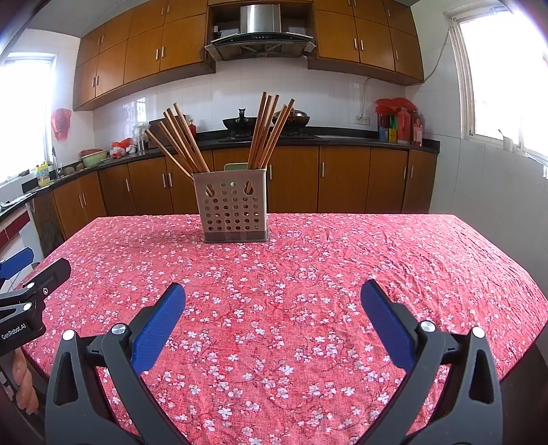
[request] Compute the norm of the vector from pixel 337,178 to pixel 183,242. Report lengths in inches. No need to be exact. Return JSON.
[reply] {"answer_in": 54}
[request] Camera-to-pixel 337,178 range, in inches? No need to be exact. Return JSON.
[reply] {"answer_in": 61}
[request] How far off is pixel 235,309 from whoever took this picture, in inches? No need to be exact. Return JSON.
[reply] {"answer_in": 10}
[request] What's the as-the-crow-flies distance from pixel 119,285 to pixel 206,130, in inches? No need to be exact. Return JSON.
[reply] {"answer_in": 76}
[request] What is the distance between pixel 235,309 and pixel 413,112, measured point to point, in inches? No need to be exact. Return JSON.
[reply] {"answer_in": 88}
